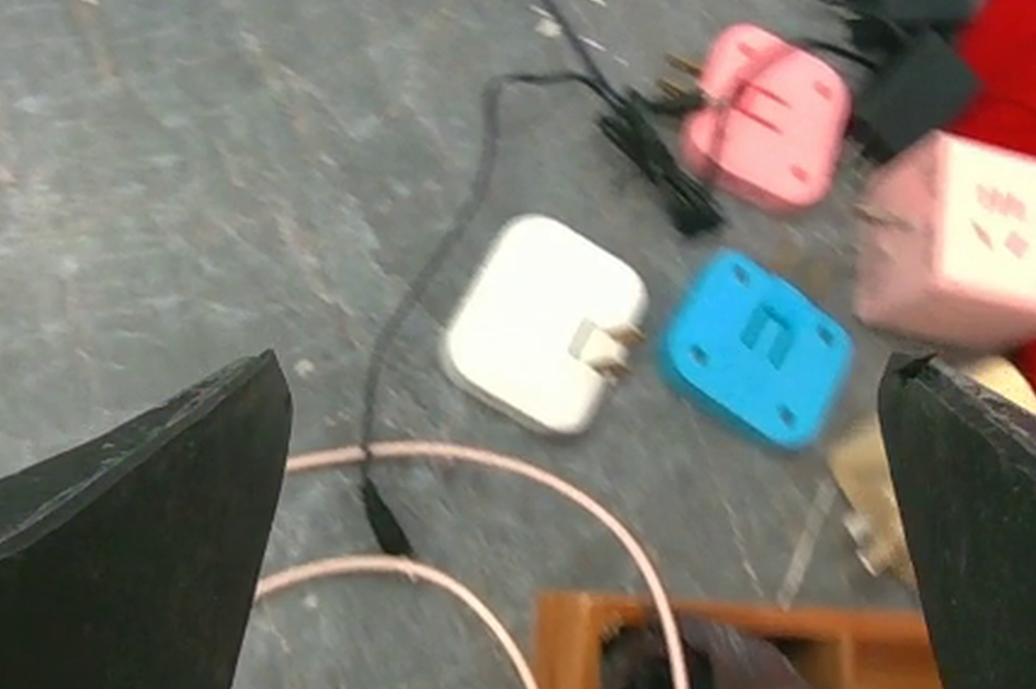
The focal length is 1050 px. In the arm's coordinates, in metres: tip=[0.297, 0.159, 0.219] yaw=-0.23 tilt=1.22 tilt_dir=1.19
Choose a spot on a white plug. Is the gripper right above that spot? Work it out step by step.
White plug: pixel (544, 326)
Going straight down, the gripper lands at: (351, 491)
Error right in the image ≈ 0.058 m
Error up in the image ≈ 0.055 m
Image right, in the arm's axes = (cos(yaw), sin(yaw)) = (cos(-0.23), sin(-0.23)) = (0.974, -0.228)
Image up, in the arm's axes = (-sin(yaw), cos(yaw)) = (0.228, 0.974)
Move = error right × image right + error up × image up = 0.058 × (0.974, -0.228) + 0.055 × (0.228, 0.974) = (0.069, 0.040) m
Goal = tip + move = (0.297, 0.159) + (0.069, 0.040) = (0.366, 0.199) m
Distance to move = √(0.069² + 0.040²) = 0.080 m
Lined up (within 0.02 m)? 0.080 ≥ 0.02, so no
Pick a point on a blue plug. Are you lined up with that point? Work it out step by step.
Blue plug: pixel (753, 352)
Going straight down, the gripper lands at: (351, 491)
Error right in the image ≈ 0.136 m
Error up in the image ≈ 0.051 m
Image right, in the arm's axes = (cos(yaw), sin(yaw)) = (cos(-0.23), sin(-0.23)) = (0.974, -0.228)
Image up, in the arm's axes = (-sin(yaw), cos(yaw)) = (0.228, 0.974)
Move = error right × image right + error up × image up = 0.136 × (0.974, -0.228) + 0.051 × (0.228, 0.974) = (0.144, 0.019) m
Goal = tip + move = (0.297, 0.159) + (0.144, 0.019) = (0.441, 0.178) m
Distance to move = √(0.144² + 0.019²) = 0.145 m
Lined up (within 0.02 m)? 0.145 ≥ 0.02, so no
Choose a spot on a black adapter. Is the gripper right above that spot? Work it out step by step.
Black adapter: pixel (918, 95)
Going straight down, the gripper lands at: (351, 491)
Error right in the image ≈ 0.204 m
Error up in the image ≈ 0.156 m
Image right, in the arm's axes = (cos(yaw), sin(yaw)) = (cos(-0.23), sin(-0.23)) = (0.974, -0.228)
Image up, in the arm's axes = (-sin(yaw), cos(yaw)) = (0.228, 0.974)
Move = error right × image right + error up × image up = 0.204 × (0.974, -0.228) + 0.156 × (0.228, 0.974) = (0.234, 0.105) m
Goal = tip + move = (0.297, 0.159) + (0.234, 0.105) = (0.531, 0.264) m
Distance to move = √(0.234² + 0.105²) = 0.256 m
Lined up (within 0.02 m)? 0.256 ≥ 0.02, so no
